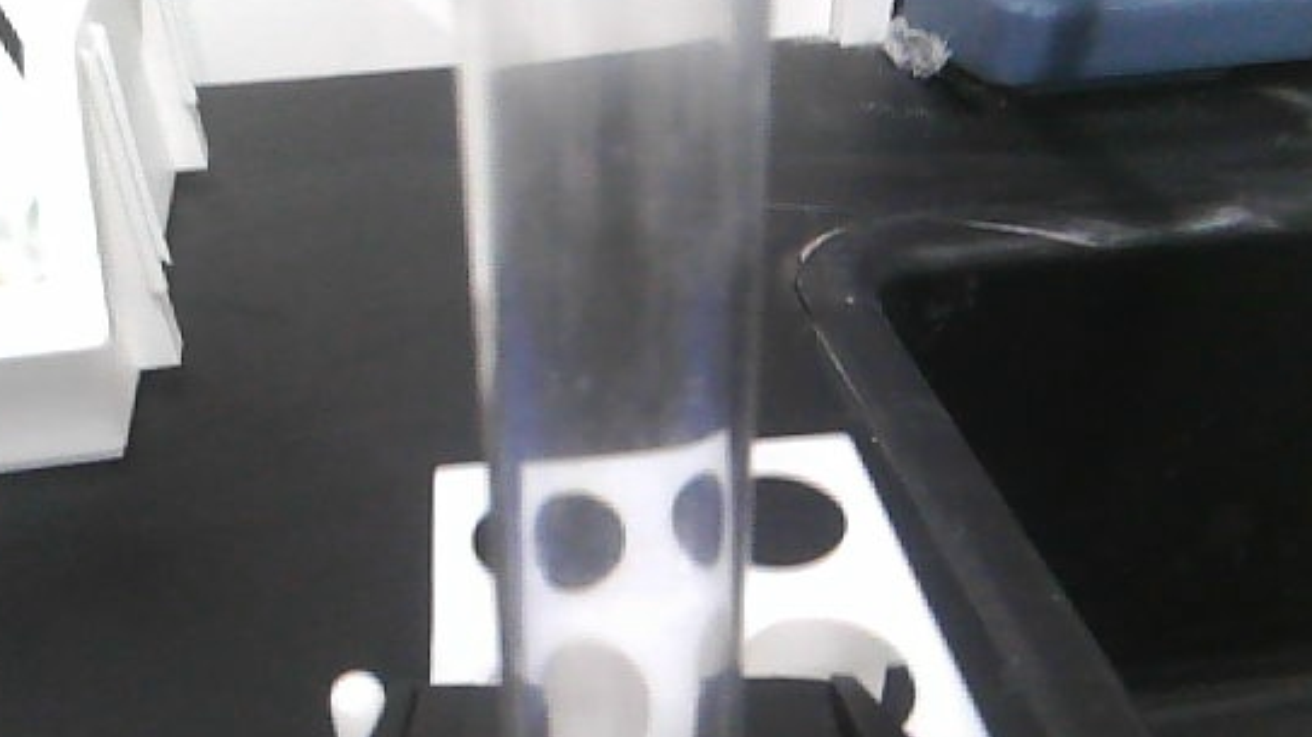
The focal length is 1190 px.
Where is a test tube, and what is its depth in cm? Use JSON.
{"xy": [612, 44], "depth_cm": 7.5}
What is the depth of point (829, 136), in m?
0.50
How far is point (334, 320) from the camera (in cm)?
39.7
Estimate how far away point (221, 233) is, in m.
0.44
